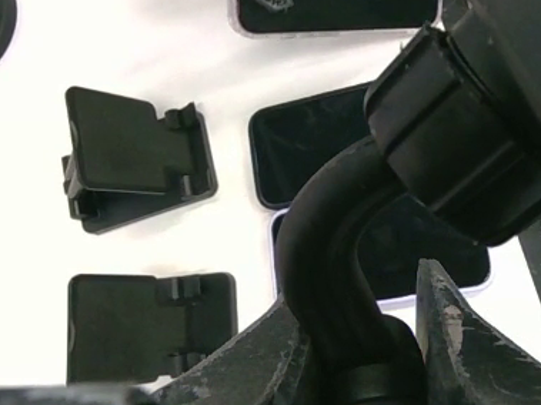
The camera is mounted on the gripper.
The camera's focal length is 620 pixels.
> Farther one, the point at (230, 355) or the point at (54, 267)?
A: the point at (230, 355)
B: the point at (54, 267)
B: the point at (54, 267)
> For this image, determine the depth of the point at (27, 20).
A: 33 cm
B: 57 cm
B: 57 cm
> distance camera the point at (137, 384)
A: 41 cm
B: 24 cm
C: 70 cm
A: 41 cm
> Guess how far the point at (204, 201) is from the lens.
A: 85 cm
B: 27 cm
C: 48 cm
C: 48 cm
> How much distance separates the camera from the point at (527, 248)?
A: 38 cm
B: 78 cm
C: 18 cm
A: 38 cm
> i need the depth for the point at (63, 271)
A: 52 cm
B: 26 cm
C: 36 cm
A: 52 cm
